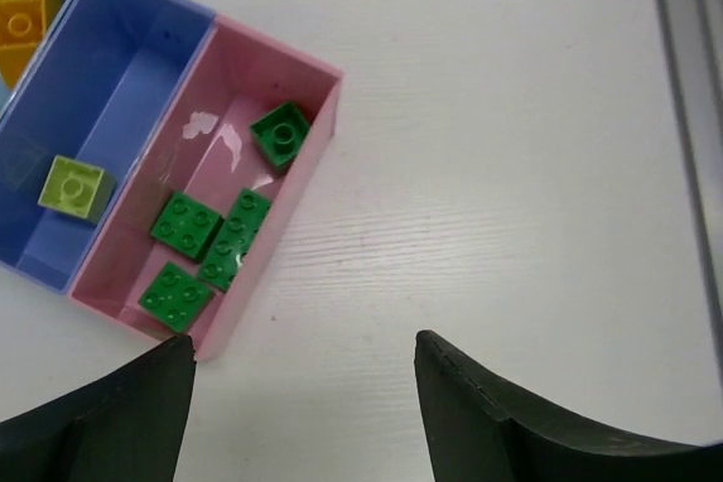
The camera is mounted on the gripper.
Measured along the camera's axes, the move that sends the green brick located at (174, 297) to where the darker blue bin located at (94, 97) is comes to 6 centimeters left, 13 centimeters up and 2 centimeters forward.
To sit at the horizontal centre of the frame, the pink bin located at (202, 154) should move right.
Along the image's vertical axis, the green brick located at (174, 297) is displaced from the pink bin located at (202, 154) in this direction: down.
